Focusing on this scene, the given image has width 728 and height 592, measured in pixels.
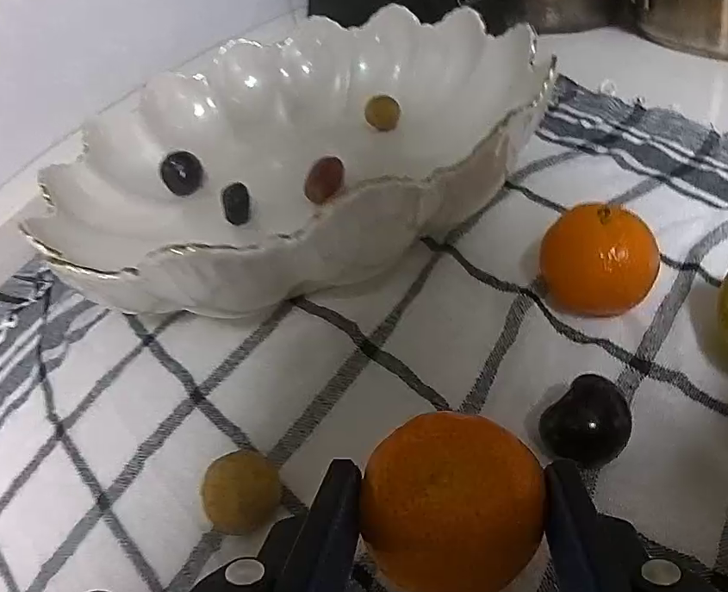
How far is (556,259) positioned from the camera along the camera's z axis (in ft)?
0.61

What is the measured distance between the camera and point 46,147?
341 millimetres

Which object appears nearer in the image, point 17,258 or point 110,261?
point 110,261

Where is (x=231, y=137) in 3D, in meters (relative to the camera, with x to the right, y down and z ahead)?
(-0.096, -0.111, 0.355)

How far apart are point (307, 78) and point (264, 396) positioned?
25.4 centimetres

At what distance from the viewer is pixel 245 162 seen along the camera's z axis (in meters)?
0.34

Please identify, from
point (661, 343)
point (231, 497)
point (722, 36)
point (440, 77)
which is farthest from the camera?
point (722, 36)

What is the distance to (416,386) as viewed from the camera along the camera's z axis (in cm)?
18.8

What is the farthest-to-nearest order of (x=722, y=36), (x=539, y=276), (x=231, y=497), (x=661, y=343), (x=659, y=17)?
(x=659, y=17) > (x=722, y=36) > (x=539, y=276) > (x=661, y=343) > (x=231, y=497)

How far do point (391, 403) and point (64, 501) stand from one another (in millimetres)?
148

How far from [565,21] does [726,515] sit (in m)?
0.47

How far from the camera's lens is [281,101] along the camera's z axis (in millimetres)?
365

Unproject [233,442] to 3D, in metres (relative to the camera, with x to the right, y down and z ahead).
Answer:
(-0.050, 0.054, 0.191)

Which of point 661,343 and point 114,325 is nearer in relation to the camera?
point 661,343

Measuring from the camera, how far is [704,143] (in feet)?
0.86

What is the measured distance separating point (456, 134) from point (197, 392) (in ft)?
0.63

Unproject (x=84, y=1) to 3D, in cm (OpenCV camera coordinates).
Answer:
(-22.0, -22.2, 31.5)

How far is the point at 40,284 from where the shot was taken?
12.31 inches

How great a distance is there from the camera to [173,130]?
342mm

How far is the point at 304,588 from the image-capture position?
0.07 metres

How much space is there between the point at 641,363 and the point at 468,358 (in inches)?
2.54

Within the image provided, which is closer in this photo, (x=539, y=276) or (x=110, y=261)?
(x=539, y=276)

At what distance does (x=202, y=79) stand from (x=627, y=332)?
1.084ft
